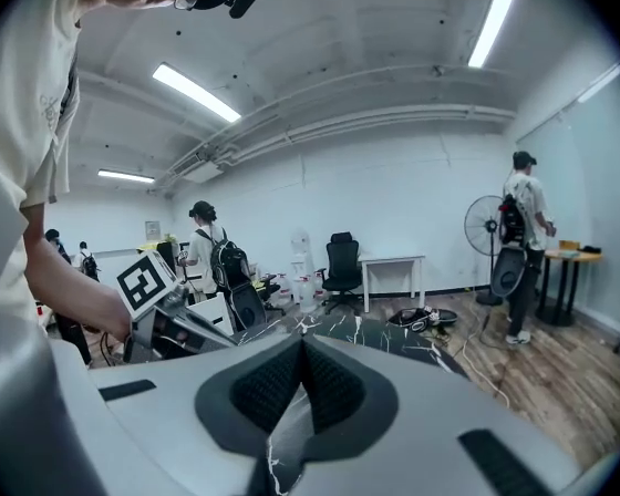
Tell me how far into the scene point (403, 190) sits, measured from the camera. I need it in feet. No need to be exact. 8 feet
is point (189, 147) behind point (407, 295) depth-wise Yes
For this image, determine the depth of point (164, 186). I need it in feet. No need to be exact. 12 feet
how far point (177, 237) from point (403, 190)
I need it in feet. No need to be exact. 19 feet
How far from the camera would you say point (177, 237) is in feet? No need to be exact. 14 feet
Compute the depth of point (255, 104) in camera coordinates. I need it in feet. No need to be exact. 8 feet
